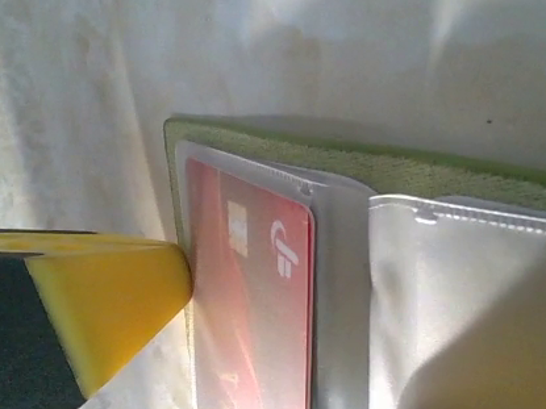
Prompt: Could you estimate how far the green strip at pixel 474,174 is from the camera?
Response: roughly 74 millimetres

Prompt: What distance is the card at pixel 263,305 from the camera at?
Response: roughly 109 millimetres

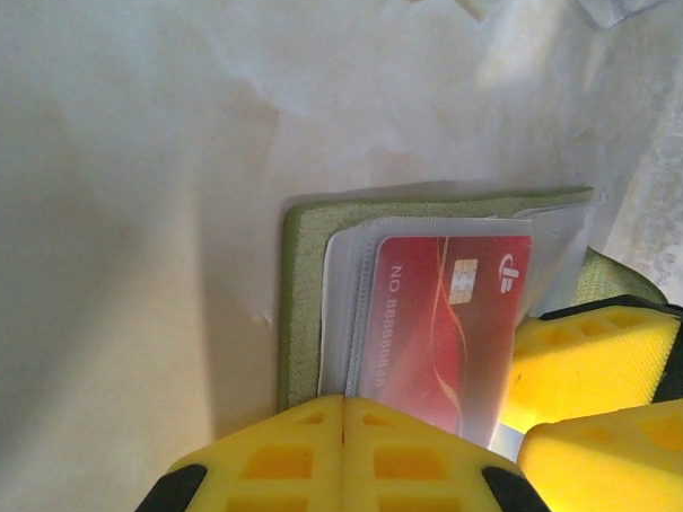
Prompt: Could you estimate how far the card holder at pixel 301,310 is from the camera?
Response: roughly 84 millimetres

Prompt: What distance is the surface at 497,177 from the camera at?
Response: roughly 129 millimetres

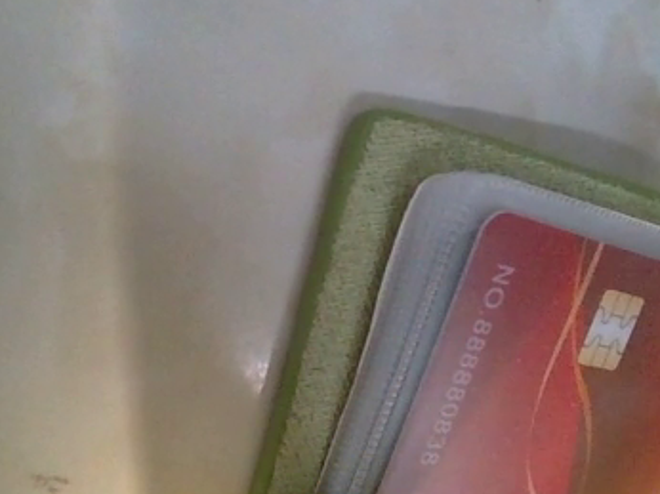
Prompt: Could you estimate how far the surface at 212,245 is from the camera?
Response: roughly 79 millimetres

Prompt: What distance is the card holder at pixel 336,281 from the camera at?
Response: roughly 88 millimetres

